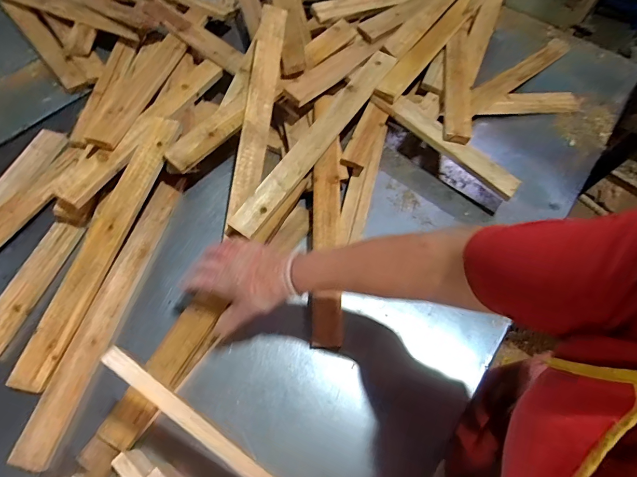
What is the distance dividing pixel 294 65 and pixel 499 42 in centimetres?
69.3

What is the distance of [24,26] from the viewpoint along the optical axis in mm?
949

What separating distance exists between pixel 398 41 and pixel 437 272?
0.65 metres

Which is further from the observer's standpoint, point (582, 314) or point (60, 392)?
point (60, 392)

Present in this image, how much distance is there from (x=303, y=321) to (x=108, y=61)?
0.82m

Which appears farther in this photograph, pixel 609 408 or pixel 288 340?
pixel 288 340

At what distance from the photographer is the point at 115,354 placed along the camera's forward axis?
34.2cm

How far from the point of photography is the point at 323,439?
526 millimetres

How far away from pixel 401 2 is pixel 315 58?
0.29m

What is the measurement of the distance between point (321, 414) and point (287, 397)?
0.06 m

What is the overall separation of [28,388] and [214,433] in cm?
36.2

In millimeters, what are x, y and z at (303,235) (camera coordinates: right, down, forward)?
(-29, -5, 678)

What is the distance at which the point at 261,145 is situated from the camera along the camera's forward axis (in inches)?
26.96

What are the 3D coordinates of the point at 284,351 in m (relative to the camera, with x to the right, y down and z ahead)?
(-0.055, 0.183, 0.578)

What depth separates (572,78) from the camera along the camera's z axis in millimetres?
1032

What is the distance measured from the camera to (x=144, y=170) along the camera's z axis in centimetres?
65.5

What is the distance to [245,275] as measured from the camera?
1.622ft

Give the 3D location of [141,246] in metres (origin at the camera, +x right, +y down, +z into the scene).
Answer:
(-0.321, 0.015, 0.645)

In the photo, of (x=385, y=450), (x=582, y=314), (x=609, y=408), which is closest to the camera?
(x=609, y=408)

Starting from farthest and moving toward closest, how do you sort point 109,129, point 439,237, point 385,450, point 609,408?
point 109,129 > point 385,450 > point 439,237 > point 609,408

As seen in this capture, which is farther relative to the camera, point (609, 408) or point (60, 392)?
point (60, 392)

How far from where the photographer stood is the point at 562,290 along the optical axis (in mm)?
293

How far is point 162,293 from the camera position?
613 mm
